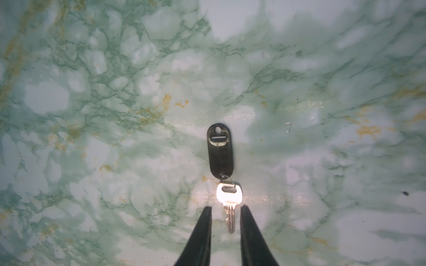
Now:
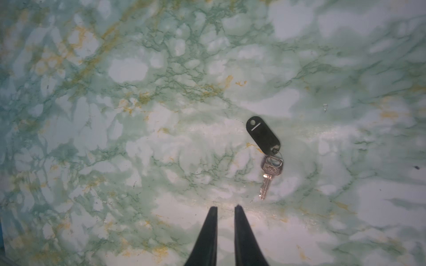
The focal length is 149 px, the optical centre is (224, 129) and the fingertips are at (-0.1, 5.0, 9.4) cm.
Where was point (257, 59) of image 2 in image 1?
[195, 69]
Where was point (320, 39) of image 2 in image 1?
[271, 35]
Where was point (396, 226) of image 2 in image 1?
[384, 260]
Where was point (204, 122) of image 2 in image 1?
[149, 155]
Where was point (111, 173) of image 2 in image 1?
[63, 219]
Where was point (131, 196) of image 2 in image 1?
[90, 241]
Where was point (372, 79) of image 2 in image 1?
[344, 85]
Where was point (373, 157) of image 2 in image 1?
[352, 183]
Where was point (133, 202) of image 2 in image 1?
[93, 248]
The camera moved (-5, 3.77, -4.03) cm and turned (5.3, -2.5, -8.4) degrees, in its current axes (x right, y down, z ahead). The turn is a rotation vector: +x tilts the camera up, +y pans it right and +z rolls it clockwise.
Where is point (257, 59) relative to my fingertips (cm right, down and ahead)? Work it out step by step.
In image 1: (195, 69)
Lens distortion: small
Corrected for the turn = (195, 69) rotated by (-5.3, 2.5, 8.4) degrees = (210, 82)
Shift in x = 210 − 257 = -47 px
Pixels from centre = 210 − 224 = -14 px
Depth = (focal length × move right − pixels from centre × move ahead) ÷ shift = (149 × (-5) − (-14) × (-4.03)) ÷ (-47) = (-745 − 56.42) ÷ (-47) = -801.42 ÷ (-47) = 17.1 cm
Right of the camera ≈ 3.6 cm
Down from the camera ≈ -7.5 cm
Offset = (right, down, depth) − fingertips = (3.6, -7.5, 17.1) − (-0.1, 5.0, 9.4) = (3.7, -12.5, 7.7) cm
Between the fingers? no
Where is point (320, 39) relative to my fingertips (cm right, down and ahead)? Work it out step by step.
In image 1: (271, 35)
Lens distortion: small
Corrected for the turn = (271, 35) rotated by (-5.3, 2.5, 8.4) degrees = (288, 60)
Shift in x = 288 − 320 = -32 px
Pixels from centre = 288 − 224 = 64 px
Depth = (focal length × move right − pixels from centre × move ahead) ÷ shift = (149 × (-5) − 64 × (-4.03)) ÷ (-32) = (-745 − (-257.92)) ÷ (-32) = -487.08 ÷ (-32) = 15.2 cm
Right of the camera ≈ 9.6 cm
Down from the camera ≈ -8.6 cm
Offset = (right, down, depth) − fingertips = (9.6, -8.6, 15.2) − (-0.1, 5.0, 9.4) = (9.7, -13.6, 5.8) cm
Between the fingers? no
